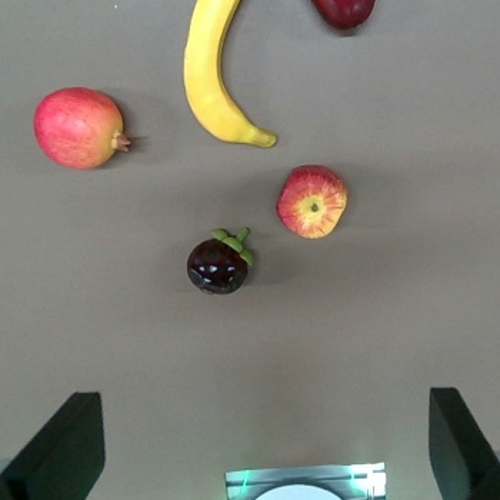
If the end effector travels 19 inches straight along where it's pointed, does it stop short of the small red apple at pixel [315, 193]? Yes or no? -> no
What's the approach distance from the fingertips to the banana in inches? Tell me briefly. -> Along the gripper's pointing direction, the banana lies ahead of the fingertips by 14.8 inches.
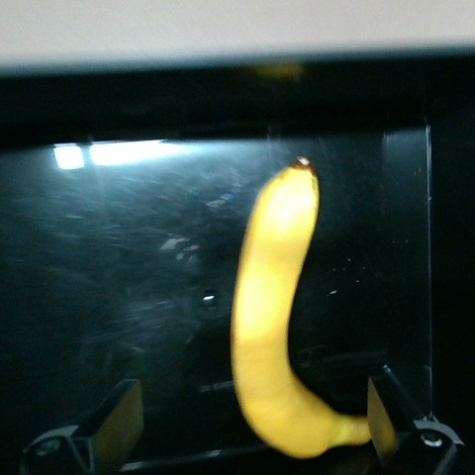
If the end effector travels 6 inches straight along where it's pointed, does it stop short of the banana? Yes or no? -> no
